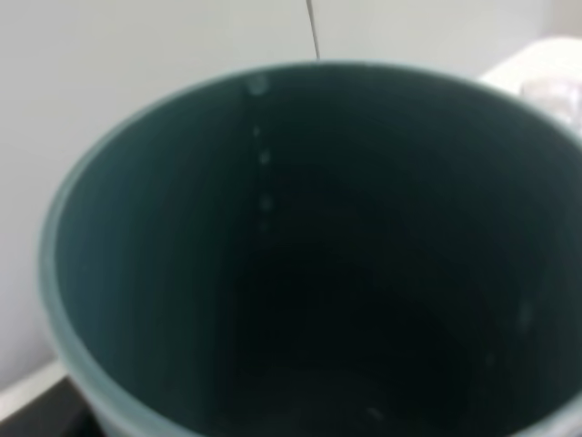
please estimate depth for the surface at 89,70
Write numbers in words.

Three hundred ninety-five millimetres

Depth estimate for the surface at 546,50, please. Write numbers in words.

Seven hundred fifty-one millimetres

Who's closer to the camera, the surface at 245,50 or the surface at 14,127?

The surface at 14,127

Compute the depth of the surface at 33,61 in camera coordinates. Write numbers in words.

Three hundred sixty-nine millimetres

The surface at 545,26 is how far from the camera? Write numbers in words.

Seven hundred eighty-five millimetres

What's the range from the camera to the surface at 493,38? Write numbers in words.

Seven hundred fourteen millimetres

how far away is the surface at 493,38 from the surface at 245,50
Write numbers in words.

Three hundred ninety-four millimetres

